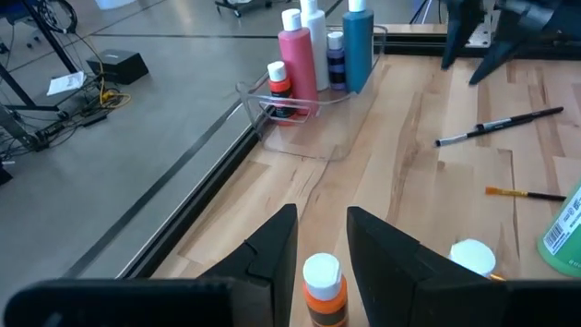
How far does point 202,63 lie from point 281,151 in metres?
2.833

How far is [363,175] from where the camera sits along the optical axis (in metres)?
0.404

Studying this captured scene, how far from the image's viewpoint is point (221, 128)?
209.2cm

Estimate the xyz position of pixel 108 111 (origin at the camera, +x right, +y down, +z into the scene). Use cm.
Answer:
(-155.8, -44.5, 256.4)

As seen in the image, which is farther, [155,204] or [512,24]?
[155,204]

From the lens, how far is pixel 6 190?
6.468ft

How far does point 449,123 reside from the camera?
1.491 ft

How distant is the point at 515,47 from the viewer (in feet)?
0.949

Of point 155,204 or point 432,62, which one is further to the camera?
point 155,204

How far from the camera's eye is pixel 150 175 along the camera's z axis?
1843 millimetres

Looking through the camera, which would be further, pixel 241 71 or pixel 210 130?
pixel 241 71

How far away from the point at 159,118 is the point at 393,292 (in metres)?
2.524

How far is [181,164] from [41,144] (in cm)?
131.5

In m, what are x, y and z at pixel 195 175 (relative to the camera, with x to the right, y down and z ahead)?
(-0.559, 0.069, 1.776)

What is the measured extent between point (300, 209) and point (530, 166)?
0.968ft

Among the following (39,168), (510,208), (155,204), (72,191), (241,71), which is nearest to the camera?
(510,208)

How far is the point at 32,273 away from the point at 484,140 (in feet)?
6.276

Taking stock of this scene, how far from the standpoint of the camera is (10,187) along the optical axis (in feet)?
6.507

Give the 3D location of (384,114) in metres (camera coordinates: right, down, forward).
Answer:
(0.157, -0.082, 0.498)

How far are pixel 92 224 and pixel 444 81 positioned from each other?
179.7 cm

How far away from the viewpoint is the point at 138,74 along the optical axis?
2.974 metres

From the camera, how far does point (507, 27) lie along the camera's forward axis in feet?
0.908

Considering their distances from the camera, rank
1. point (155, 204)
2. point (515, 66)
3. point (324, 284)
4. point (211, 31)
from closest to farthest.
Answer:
point (324, 284) < point (515, 66) < point (155, 204) < point (211, 31)
